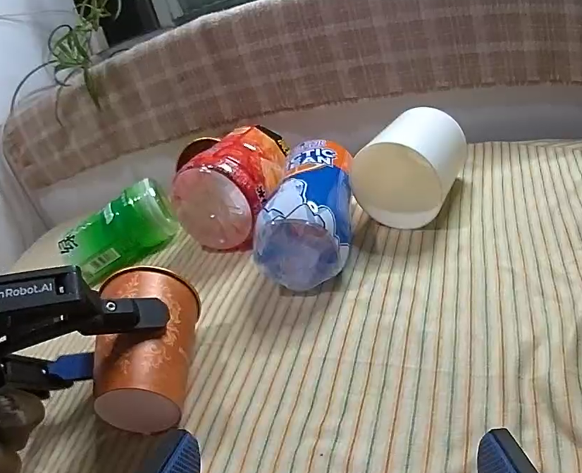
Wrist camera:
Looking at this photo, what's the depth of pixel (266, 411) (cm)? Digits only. 22.3
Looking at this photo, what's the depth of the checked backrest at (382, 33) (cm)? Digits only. 39.7
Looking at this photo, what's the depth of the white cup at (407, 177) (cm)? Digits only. 29.9
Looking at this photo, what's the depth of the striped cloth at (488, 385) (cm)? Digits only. 19.1
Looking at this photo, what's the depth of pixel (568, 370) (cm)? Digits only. 17.9
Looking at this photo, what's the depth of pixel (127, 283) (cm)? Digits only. 24.4
